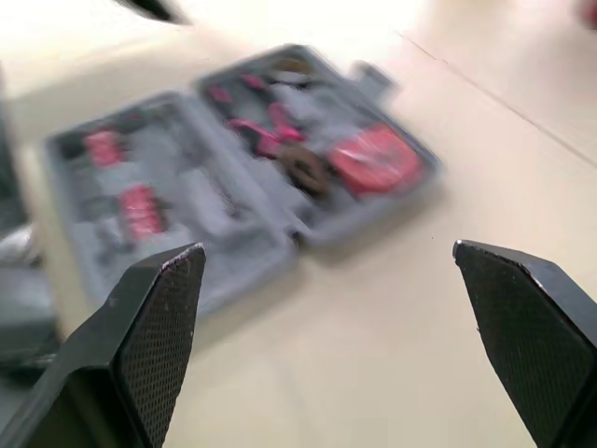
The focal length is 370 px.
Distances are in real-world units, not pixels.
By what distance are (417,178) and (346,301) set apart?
0.331 ft

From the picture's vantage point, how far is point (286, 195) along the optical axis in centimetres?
25.1

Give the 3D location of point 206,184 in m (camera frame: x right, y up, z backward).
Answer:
(-0.064, 0.030, -0.262)

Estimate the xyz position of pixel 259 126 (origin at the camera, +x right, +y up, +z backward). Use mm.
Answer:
(-29, 82, -295)

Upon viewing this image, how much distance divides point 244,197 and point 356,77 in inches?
7.23

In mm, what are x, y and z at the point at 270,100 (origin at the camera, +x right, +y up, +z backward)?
(-21, 111, -317)

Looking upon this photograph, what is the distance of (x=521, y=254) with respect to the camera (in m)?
0.080

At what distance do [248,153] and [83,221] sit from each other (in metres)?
0.126

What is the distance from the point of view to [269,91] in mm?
321

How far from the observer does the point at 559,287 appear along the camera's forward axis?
0.066m

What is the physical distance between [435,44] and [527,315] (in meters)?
0.390

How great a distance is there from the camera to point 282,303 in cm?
22.2

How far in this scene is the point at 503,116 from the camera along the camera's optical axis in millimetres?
314

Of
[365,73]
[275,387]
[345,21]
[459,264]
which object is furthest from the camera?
[345,21]

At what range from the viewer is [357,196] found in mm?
255

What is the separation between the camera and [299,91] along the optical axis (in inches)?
12.90

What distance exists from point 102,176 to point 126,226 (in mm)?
65

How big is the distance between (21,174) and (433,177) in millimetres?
321

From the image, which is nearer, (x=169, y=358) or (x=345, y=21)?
(x=169, y=358)

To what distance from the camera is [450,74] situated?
0.349 metres

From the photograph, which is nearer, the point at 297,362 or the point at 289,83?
the point at 297,362

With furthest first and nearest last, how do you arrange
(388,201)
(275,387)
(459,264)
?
(388,201)
(275,387)
(459,264)

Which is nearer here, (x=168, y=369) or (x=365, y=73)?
(x=168, y=369)
